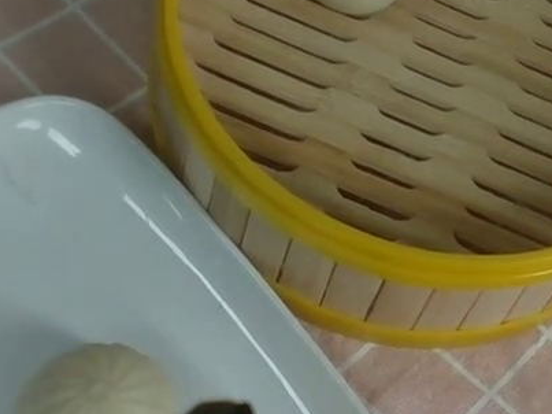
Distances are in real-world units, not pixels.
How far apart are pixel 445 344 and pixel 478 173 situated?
73 mm

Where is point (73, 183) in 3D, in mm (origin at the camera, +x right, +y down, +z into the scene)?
(-78, -10, 512)

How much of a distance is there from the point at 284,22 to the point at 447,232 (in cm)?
12.0

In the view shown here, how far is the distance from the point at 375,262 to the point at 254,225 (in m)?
0.050

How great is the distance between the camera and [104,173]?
51.2cm

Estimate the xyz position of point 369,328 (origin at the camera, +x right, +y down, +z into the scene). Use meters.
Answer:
(0.036, 0.048, 0.494)

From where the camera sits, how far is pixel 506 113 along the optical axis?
0.534 meters

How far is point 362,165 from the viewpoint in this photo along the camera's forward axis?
511mm

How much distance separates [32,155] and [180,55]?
0.074 meters

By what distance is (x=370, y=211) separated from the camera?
0.496 metres

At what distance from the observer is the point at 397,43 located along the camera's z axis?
544mm

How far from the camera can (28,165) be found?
510 millimetres

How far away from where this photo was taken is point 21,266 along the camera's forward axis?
1.630 feet

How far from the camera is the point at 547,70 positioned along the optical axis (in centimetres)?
54.7

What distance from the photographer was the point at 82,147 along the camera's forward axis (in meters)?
0.512

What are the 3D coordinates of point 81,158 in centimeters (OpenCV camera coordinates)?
(-7.5, -1.9, 51.3)
